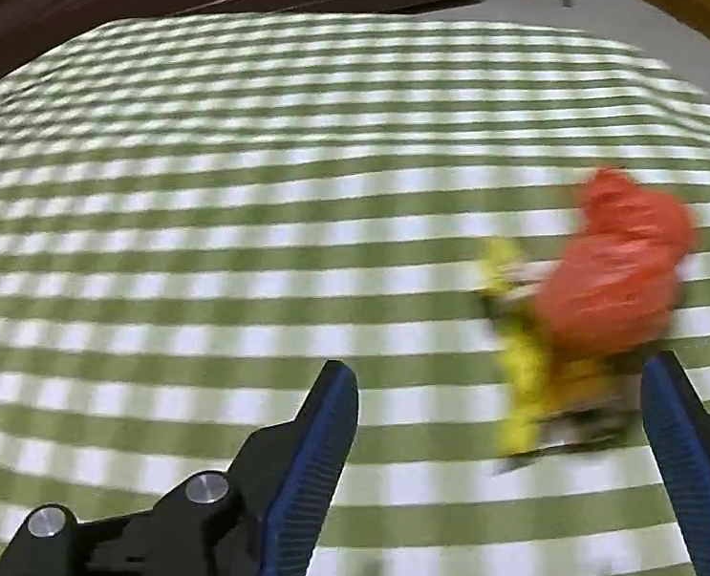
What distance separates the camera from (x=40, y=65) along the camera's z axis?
0.490 m

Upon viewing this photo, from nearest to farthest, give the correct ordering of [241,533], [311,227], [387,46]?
[241,533] → [311,227] → [387,46]

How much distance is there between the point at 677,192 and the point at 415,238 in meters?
0.125

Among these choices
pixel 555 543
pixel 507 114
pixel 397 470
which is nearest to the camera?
pixel 555 543

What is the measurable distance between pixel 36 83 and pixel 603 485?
53.3 centimetres

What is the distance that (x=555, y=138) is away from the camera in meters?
0.297

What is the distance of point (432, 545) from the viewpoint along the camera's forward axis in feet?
0.546

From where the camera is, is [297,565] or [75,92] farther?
[75,92]

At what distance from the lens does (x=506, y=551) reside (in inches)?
6.33

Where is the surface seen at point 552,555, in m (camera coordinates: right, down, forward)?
(0.055, 0.082, 0.157)

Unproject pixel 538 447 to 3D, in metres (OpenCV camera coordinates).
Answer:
(0.055, 0.051, 0.174)

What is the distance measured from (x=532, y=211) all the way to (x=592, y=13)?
1.782m

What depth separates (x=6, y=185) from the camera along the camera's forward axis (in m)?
0.326

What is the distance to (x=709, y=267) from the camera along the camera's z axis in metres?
0.212

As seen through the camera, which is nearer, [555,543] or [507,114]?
[555,543]

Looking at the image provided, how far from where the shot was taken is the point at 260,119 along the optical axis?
0.355m

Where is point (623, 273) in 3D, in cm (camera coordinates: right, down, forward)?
(7.9, -0.3, 16.2)

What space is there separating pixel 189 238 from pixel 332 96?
0.495 ft

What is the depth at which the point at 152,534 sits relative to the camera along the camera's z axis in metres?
0.075

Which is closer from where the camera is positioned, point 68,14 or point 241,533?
point 241,533

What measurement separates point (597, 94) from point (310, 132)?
0.607 ft

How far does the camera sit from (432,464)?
7.26 inches

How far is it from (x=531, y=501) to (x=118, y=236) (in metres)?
0.224
